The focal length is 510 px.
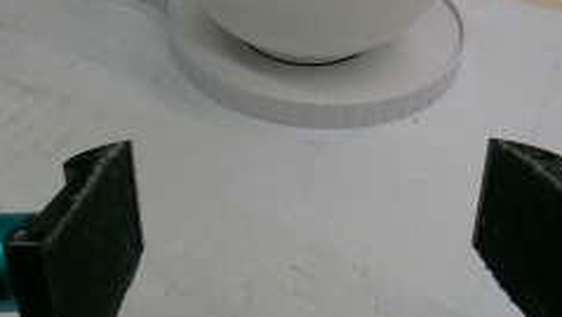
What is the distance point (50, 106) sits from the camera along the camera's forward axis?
255 mm

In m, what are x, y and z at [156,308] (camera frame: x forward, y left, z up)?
(0.178, 0.045, -0.054)

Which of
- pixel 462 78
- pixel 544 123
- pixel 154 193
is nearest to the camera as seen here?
pixel 154 193

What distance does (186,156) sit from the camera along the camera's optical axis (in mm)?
234

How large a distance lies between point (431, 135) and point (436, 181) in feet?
0.107

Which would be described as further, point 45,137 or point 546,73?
point 546,73

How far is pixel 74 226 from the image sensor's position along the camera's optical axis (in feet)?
0.265

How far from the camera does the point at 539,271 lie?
0.093m

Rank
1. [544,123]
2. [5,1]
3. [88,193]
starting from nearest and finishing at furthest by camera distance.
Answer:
1. [88,193]
2. [544,123]
3. [5,1]

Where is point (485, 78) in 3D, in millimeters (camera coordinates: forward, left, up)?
(291, -113, 44)

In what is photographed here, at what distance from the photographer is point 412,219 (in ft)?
0.702

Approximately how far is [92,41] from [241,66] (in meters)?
0.097

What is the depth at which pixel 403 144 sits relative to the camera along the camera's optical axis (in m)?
0.248

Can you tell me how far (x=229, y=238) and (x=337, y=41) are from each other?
10.3 centimetres

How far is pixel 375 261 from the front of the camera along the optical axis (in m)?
0.198

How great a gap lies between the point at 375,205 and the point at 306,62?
0.085 m

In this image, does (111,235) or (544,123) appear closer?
(111,235)

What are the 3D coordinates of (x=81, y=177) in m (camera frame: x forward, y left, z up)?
(0.092, 0.037, -0.004)

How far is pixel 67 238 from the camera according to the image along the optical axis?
7.8cm

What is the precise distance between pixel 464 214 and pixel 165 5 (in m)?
0.211

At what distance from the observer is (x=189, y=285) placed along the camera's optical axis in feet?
0.610

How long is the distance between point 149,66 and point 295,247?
0.463ft
